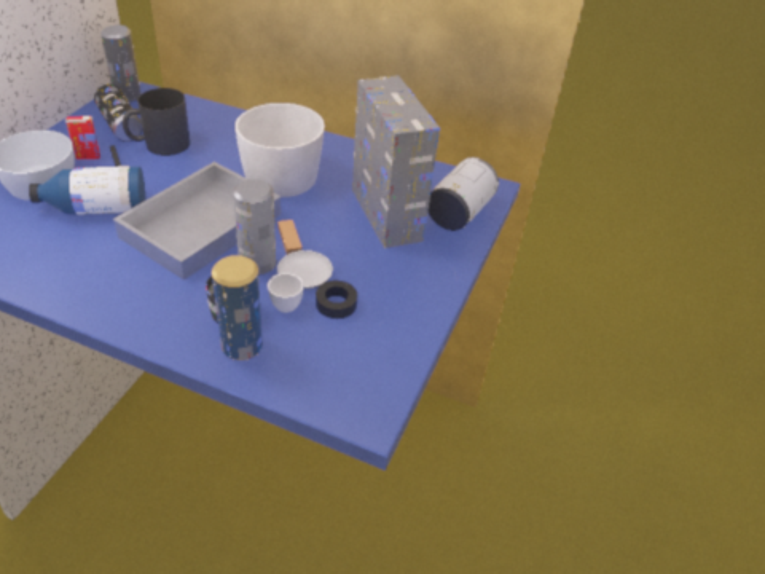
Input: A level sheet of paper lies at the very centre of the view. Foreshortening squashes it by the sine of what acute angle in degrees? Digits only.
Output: 43
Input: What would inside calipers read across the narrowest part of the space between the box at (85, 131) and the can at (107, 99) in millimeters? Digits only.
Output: 41
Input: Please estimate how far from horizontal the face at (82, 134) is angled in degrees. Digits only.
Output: 90
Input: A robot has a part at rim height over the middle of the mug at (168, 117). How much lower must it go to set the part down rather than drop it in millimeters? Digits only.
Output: 86
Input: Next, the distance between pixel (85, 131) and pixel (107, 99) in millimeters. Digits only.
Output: 118
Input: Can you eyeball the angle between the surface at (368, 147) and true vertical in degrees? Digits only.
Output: 0
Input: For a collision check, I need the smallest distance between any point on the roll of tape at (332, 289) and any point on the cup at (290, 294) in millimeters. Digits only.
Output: 18
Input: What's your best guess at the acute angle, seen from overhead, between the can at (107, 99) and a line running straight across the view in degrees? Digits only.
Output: 58
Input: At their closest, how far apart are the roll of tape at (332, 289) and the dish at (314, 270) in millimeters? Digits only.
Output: 7
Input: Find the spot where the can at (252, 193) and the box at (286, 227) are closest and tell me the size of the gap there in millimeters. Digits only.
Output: 19
